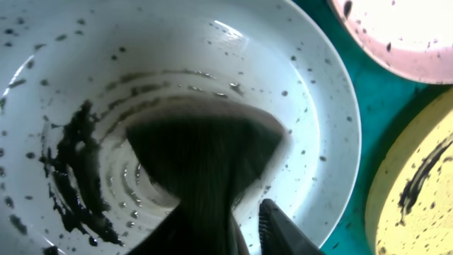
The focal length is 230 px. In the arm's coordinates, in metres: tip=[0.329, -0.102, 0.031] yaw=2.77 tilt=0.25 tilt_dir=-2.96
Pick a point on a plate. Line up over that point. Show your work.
Plate: pixel (122, 55)
Where the gripper would land: (213, 171)
Gap right in the image ~ -0.038 m
Gap up in the image ~ 0.060 m
Image right, in the arm's axes = (cos(yaw), sin(yaw)) = (cos(2.77), sin(2.77)) = (-0.932, 0.363)
Image up, in the arm's axes = (-sin(yaw), cos(yaw)) = (-0.363, -0.932)
Move = gap right * image right + gap up * image up = -0.038 * (-0.932, 0.363) + 0.060 * (-0.363, -0.932) = (0.014, -0.070) m
Goal = tip + move = (0.329, -0.102) + (0.014, -0.070) = (0.343, -0.172) m
Length of the move = sqrt(0.014**2 + (-0.070)**2) = 0.071 m
Already lined up (within 0.02 m)? 0.071 >= 0.02, so no
